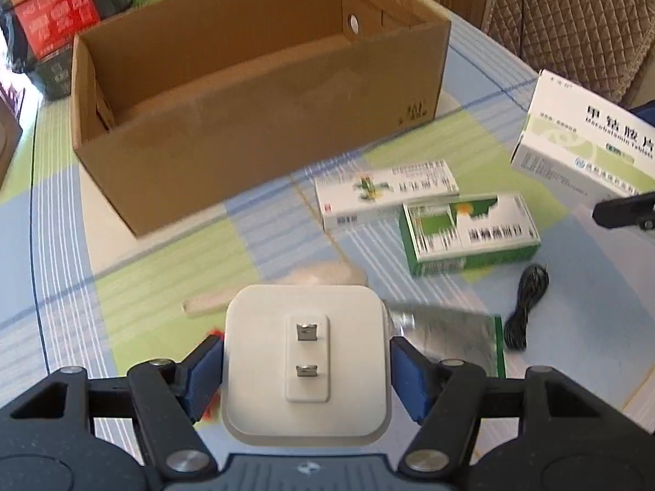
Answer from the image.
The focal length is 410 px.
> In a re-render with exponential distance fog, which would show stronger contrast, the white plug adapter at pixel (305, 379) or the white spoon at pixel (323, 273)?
the white plug adapter
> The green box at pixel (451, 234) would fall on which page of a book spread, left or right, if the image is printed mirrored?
left
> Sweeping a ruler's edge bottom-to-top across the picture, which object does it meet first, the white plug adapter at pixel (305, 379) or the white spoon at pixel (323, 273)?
the white plug adapter
